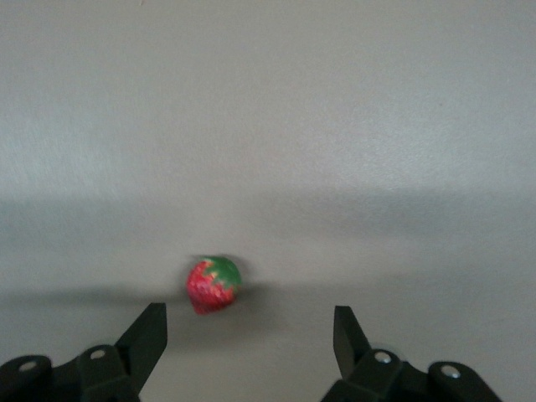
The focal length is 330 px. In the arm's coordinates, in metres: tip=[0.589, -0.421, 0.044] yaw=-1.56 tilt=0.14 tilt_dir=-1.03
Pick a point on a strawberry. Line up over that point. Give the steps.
Strawberry: at (214, 280)
Going straight down, the gripper lands at: (246, 299)
Error right in the image ≈ -0.019 m
Error up in the image ≈ 0.017 m
Image right, in the arm's axes = (cos(yaw), sin(yaw)) = (cos(-1.56), sin(-1.56)) = (0.011, -1.000)
Image up, in the arm's axes = (-sin(yaw), cos(yaw)) = (1.000, 0.011)
Move = error right × image right + error up × image up = -0.019 × (0.011, -1.000) + 0.017 × (1.000, 0.011) = (0.017, 0.019) m
New position = tip + move = (0.589, -0.421) + (0.017, 0.019) = (0.606, -0.402) m
Distance to move = √(0.017² + 0.019²) = 0.025 m
Lined up before moving (within 0.02 m)? 0.025 ≥ 0.02, so no
